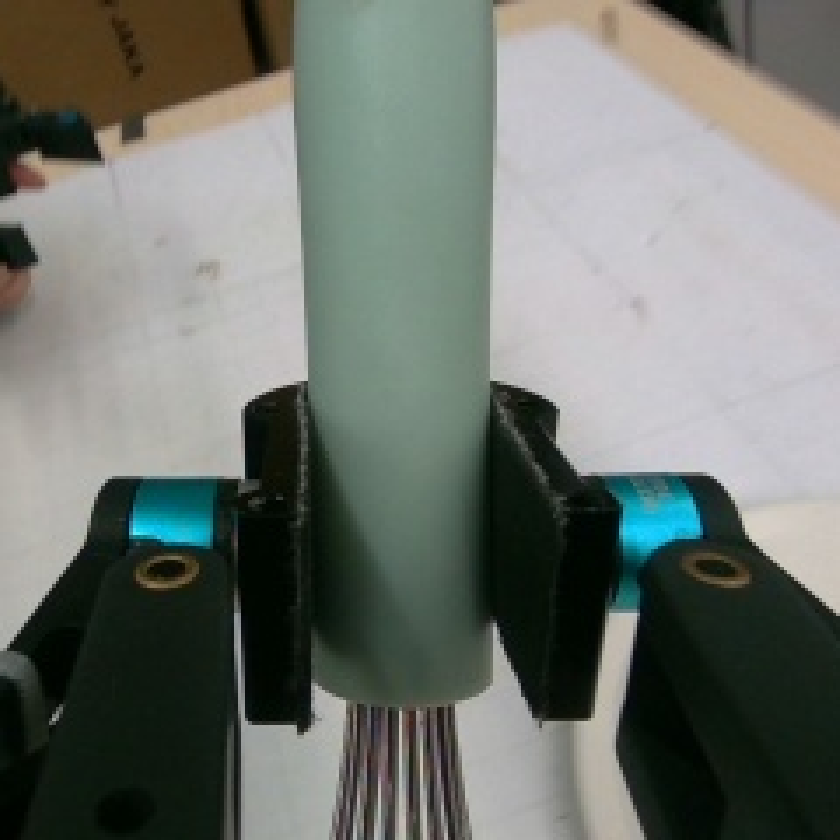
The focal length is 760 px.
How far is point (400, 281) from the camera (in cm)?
8.8
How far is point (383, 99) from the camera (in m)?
0.084
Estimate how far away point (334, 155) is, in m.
0.088
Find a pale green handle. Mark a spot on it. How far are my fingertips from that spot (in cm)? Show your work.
Where the fingertips would meet: pixel (375, 463), depth: about 11.2 cm
Pale green handle: pixel (393, 57), depth: about 8.3 cm
Ahead = object depth - fingertip depth = 8.3 - 11.2 = -2.9 cm
Right of the fingertips: about 0.0 cm
Down from the fingertips: about -4.6 cm
Total distance = sqrt(ahead^2 + right^2 + down^2) = sqrt((-2.9)^2 + 0.0^2 + (-4.6)^2) = 5.4 cm
